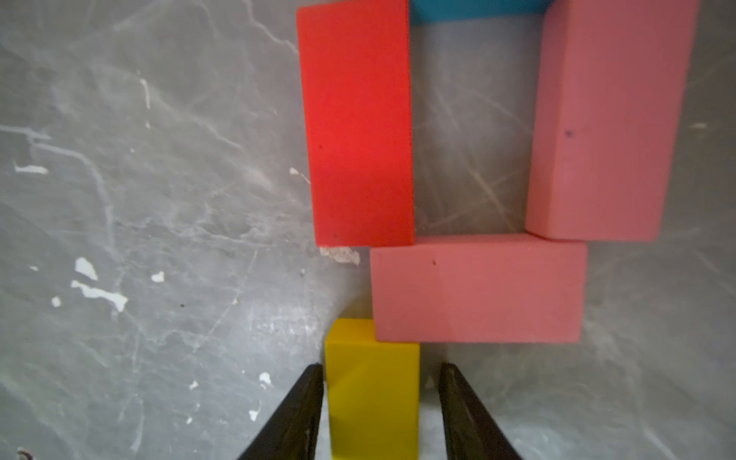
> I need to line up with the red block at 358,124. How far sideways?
0.5 cm to the left.
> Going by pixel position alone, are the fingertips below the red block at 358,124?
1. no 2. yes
2.
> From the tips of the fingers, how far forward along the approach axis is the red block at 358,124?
1.3 cm.
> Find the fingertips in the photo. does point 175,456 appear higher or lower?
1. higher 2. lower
2.
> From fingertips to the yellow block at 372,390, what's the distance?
1.1 cm.
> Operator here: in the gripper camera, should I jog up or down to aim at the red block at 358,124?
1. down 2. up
2.
